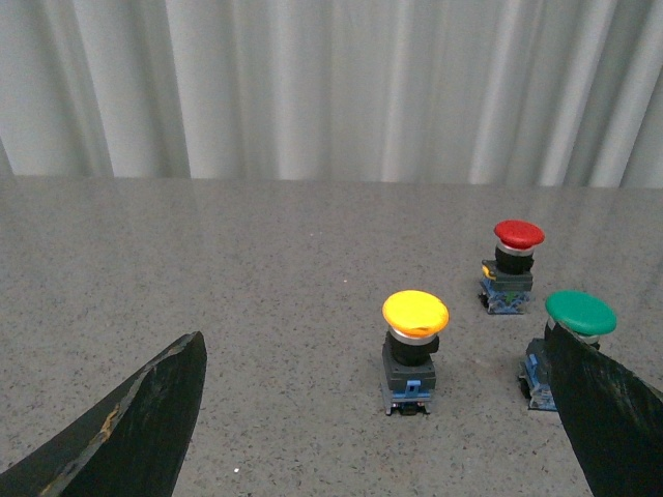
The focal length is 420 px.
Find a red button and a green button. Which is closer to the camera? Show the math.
Red button: pixel (516, 233), depth ≈ 32.9 cm
Green button: pixel (583, 313), depth ≈ 24.7 cm
Comparison: 24.7 < 32.9
Closer: green button
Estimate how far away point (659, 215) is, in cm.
55.2
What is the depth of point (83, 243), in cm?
46.6
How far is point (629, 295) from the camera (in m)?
0.389
